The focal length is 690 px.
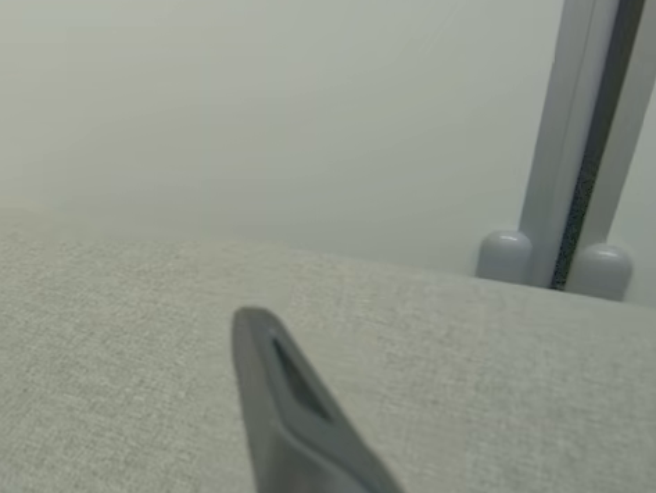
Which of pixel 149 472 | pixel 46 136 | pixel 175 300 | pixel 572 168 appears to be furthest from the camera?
pixel 46 136

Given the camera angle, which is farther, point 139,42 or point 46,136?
point 46,136

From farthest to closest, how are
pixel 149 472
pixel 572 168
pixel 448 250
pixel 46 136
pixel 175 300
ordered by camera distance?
pixel 46 136
pixel 448 250
pixel 572 168
pixel 175 300
pixel 149 472

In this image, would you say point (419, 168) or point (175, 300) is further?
point (419, 168)

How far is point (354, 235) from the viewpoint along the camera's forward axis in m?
0.682

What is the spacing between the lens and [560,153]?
23.75 inches

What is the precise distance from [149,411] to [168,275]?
0.369 ft

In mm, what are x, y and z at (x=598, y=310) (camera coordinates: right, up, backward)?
(119, -30, -359)

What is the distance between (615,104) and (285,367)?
1.776ft

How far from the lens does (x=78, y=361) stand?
27.3 cm

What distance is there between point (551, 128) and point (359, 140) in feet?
0.469

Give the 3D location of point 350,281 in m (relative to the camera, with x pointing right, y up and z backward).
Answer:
(0.010, -0.017, -0.358)

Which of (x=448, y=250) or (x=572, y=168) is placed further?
(x=448, y=250)

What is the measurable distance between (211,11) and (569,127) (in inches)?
11.83

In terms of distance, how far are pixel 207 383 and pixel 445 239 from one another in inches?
16.64

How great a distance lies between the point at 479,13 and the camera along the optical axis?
1.850ft

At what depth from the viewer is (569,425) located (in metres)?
0.267

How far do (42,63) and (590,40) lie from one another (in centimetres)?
49.2

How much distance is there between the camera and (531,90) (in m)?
0.583

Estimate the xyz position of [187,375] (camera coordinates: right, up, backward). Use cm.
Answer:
(-5.5, -5.2, -27.0)

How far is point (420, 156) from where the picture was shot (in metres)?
0.628

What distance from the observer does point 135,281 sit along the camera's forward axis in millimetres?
341

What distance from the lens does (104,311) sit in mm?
311
